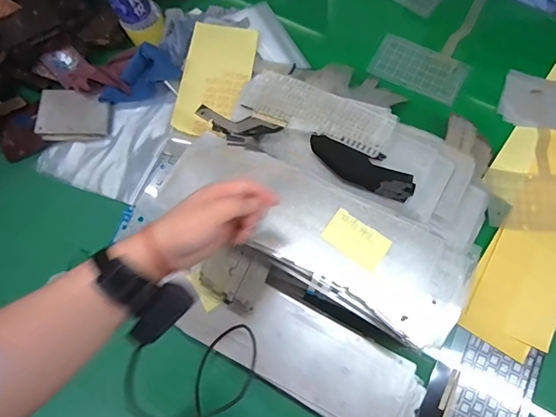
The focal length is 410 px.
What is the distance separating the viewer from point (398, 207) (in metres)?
0.584

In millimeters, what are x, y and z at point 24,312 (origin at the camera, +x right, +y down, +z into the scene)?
(-224, 94, 396)

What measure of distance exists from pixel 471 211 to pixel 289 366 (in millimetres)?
375

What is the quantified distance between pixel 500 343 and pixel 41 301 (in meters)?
0.619

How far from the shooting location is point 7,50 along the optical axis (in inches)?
32.00

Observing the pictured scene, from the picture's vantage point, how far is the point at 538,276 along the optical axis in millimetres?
632

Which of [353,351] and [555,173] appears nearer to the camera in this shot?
[353,351]

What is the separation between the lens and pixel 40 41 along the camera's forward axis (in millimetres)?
817

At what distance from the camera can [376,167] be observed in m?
0.594

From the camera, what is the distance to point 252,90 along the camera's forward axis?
689mm

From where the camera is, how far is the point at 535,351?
596mm

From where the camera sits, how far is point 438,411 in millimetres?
589

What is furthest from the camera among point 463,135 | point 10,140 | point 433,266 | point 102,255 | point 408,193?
point 10,140

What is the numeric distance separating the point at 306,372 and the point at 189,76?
1.900ft

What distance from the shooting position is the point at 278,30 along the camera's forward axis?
2.945 ft

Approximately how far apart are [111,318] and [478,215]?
54.0 cm

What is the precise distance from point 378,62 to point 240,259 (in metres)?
0.491

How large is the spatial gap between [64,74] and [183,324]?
53.2cm

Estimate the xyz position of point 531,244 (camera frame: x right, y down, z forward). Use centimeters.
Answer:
(43.4, 6.1, 64.9)

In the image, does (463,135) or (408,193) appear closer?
(408,193)

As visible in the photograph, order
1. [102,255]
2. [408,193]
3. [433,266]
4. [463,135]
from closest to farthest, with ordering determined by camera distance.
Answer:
[102,255] → [433,266] → [408,193] → [463,135]

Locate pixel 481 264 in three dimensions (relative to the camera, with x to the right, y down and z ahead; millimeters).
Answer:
(345, 94, 653)

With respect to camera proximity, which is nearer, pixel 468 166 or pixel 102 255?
pixel 102 255
